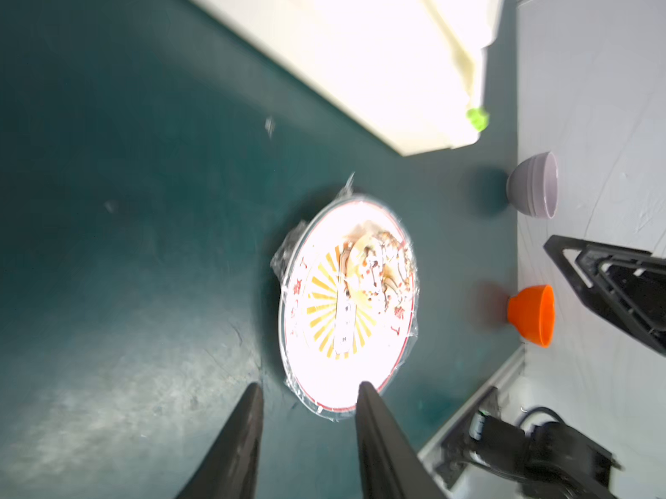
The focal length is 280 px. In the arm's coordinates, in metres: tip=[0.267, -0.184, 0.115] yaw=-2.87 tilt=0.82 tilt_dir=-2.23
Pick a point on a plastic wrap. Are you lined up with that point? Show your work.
Plastic wrap: at (344, 261)
Going straight down, the gripper lands at: (198, 329)
Error right in the picture ~ 0.120 m
Error up in the picture ~ 0.034 m
Picture right, in the arm's axes = (cos(yaw), sin(yaw)) = (cos(-2.87), sin(-2.87)) = (-0.963, -0.268)
Picture up, in the arm's axes = (-sin(yaw), cos(yaw)) = (0.268, -0.963)
Move = error right * picture right + error up * picture up = 0.120 * (-0.963, -0.268) + 0.034 * (0.268, -0.963) = (-0.106, -0.065) m
Target = tip + move = (0.267, -0.184) + (-0.106, -0.065) = (0.161, -0.249) m
Distance to move = sqrt((-0.106)**2 + (-0.065)**2) = 0.124 m
Lined up (within 0.02 m)? 0.124 >= 0.02, so no
